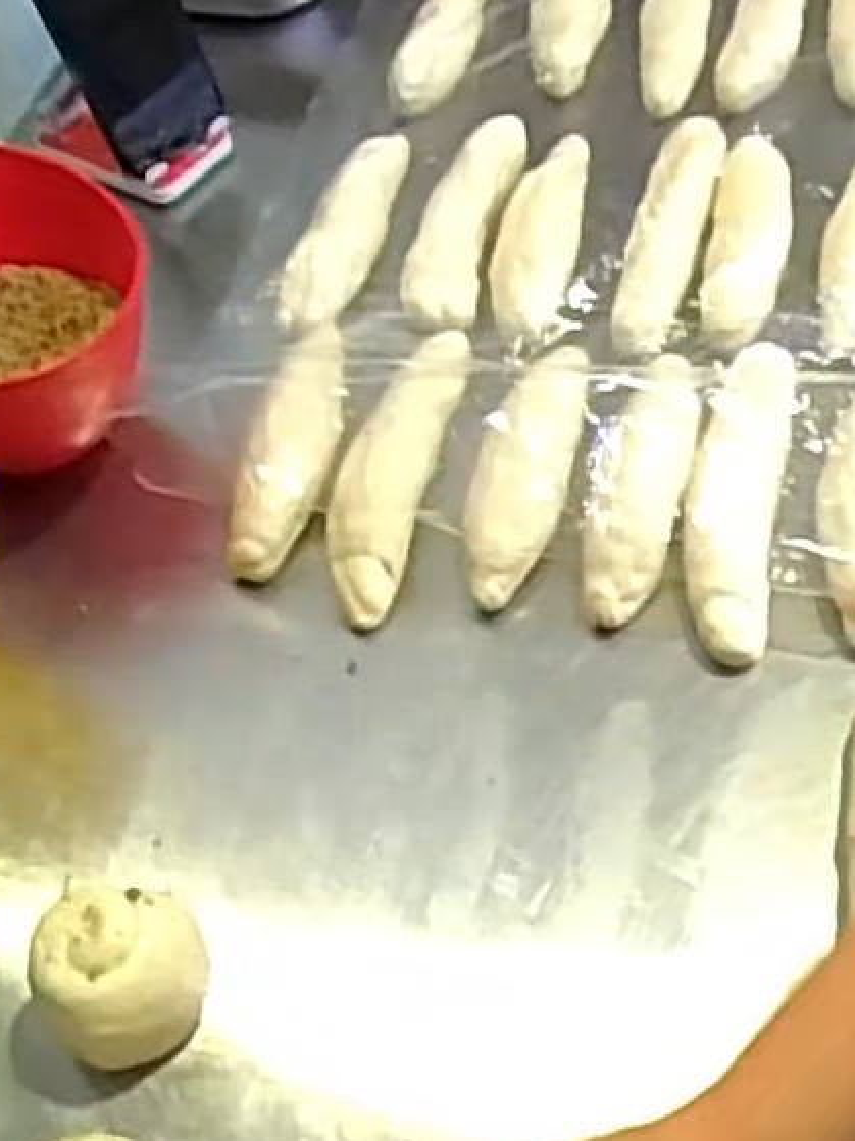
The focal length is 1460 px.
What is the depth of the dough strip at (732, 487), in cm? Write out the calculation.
Opposite edges: (760, 341), (720, 666)
Physical size ≈ 14.1 cm
Apparent size = √((760 − 720)² + (666 − 341)²) = 327 px
Distance = focal length × physical size / apparent size = 1460 × 14.1 / 327 = 63.0 cm
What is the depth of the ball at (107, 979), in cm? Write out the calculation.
Opposite edges: (113, 885), (113, 1073)
Physical size ≈ 6.7 cm
Apparent size = 1073 − 885 = 188 px
Distance = focal length × physical size / apparent size = 1460 × 6.7 / 188 = 52.0 cm
